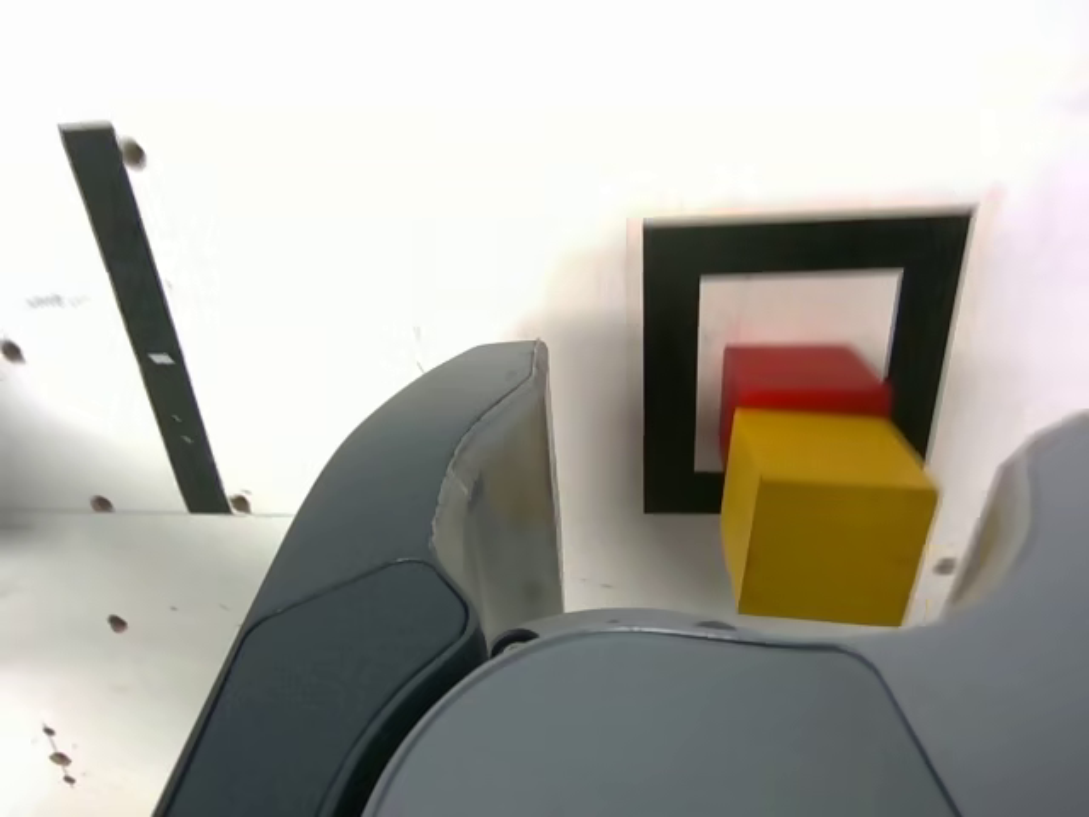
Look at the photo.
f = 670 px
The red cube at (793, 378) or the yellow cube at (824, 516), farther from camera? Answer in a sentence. That would be the red cube.
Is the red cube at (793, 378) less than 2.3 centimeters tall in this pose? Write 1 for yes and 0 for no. 0
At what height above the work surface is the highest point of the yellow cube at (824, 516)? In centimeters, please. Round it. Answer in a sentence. Its top is 8 centimeters up.
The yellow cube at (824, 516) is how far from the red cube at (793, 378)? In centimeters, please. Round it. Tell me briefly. Somewhere around 5 centimeters.
